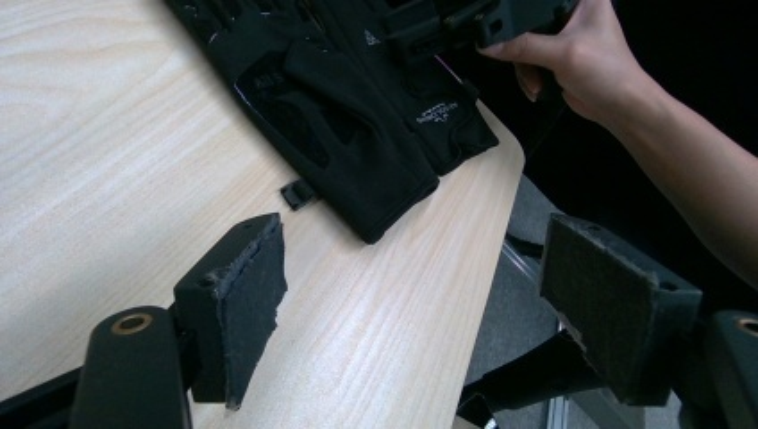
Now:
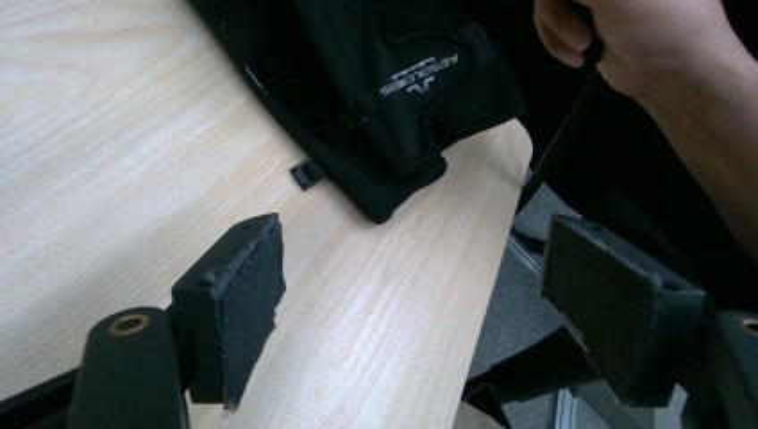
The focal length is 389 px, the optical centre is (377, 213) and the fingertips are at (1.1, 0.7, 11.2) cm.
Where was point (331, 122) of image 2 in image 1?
[322, 140]
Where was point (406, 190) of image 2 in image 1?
[400, 207]
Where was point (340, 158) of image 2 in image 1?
[331, 176]
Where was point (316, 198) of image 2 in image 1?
[306, 218]
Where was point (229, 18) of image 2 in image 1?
[219, 34]
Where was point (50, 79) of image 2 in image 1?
[30, 101]
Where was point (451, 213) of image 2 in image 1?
[443, 229]
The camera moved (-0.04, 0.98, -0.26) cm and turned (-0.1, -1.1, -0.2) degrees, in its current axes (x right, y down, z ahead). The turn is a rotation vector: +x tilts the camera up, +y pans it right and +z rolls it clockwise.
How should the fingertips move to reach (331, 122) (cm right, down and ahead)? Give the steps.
In image 1: (322, 140)
Lens distortion: small
Without the rotation = (322, 140) rotated by (0.1, 1.1, 0.2) degrees = (330, 139)
Parallax in y = 139 - 122 = 17 px
Pixels from centre = 139 - 213 = -74 px
Depth = (focal length · move down - pixels from centre · move ahead) / parallax = (389 · 0.98 - (-74) · (-0.26)) / 17 = (381.22 - 19.24) / 17 = 361.98 / 17 = 21.3 cm
Right of the camera = (x - centre x) · depth / focal length = (331 - 377) · 21.3 / 389 = -2.5 cm
Down from the camera = (y - centre y) · depth / focal length = (122 - 213) · 21.3 / 389 = -5.0 cm
From the fingertips = (right, down, depth) - fingertips = (-2.5, -5.0, 21.3) - (1.1, 0.7, 11.2) = (-3.6, -5.7, 10.1) cm
Between the fingers? no
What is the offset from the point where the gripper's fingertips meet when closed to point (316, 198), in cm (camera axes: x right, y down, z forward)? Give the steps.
In image 1: (306, 218)
Lens distortion: small
Without the rotation = (306, 218) rotated by (0.1, 1.1, 0.2) degrees = (314, 217)
Parallax in y = 217 - 198 = 19 px
Pixels from centre = 217 - 213 = 4 px
Depth = (focal length · move down - pixels from centre · move ahead) / parallax = (389 · 0.98 - 4 · (-0.26)) / 19 = (381.22 - (-1.04)) / 19 = 382.26 / 19 = 20.1 cm
Right of the camera = (x - centre x) · depth / focal length = (316 - 377) · 20.1 / 389 = -3.2 cm
Down from the camera = (y - centre y) · depth / focal length = (198 - 213) · 20.1 / 389 = -0.8 cm
From the fingertips = (right, down, depth) - fingertips = (-3.2, -0.8, 20.1) - (1.1, 0.7, 11.2) = (-4.3, -1.5, 8.9) cm
Between the fingers? no
